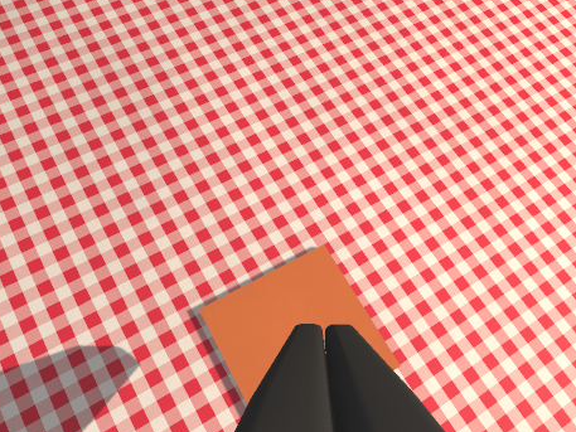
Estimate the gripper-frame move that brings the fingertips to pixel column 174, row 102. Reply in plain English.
5.3 cm to the left, 4.1 cm up and 9.7 cm forward in the gripper frame.
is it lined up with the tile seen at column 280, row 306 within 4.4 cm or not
Yep
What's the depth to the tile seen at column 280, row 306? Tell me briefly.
Roughly 14.4 cm.
